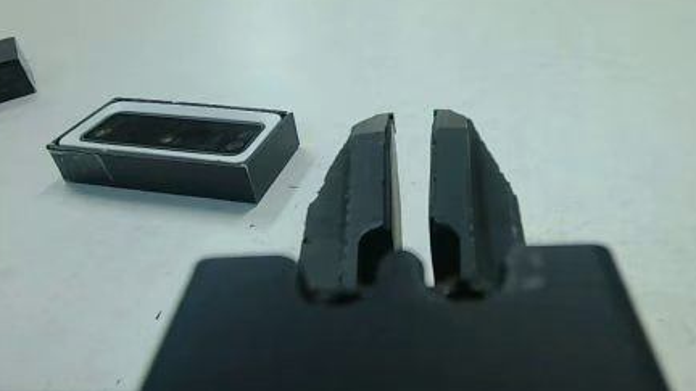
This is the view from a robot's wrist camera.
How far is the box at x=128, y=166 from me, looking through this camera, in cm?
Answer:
22.7 cm.
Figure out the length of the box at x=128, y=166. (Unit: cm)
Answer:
11.1 cm.
